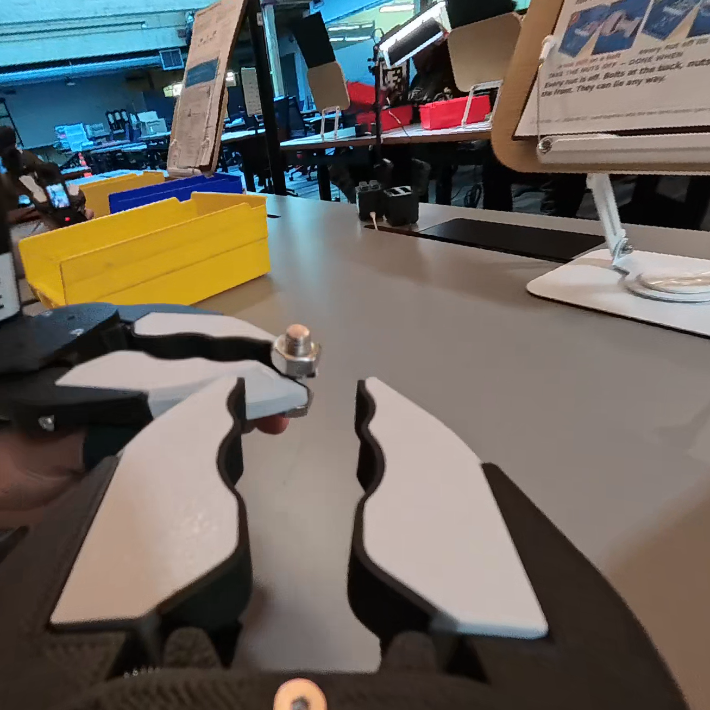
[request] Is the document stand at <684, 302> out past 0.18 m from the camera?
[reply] yep
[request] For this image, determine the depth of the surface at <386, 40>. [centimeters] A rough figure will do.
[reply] 218
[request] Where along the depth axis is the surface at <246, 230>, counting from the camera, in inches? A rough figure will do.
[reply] 23
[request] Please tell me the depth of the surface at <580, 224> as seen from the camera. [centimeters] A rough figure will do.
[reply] 71
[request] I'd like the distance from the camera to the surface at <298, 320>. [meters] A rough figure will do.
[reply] 0.50
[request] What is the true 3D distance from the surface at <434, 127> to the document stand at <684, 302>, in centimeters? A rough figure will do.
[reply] 220
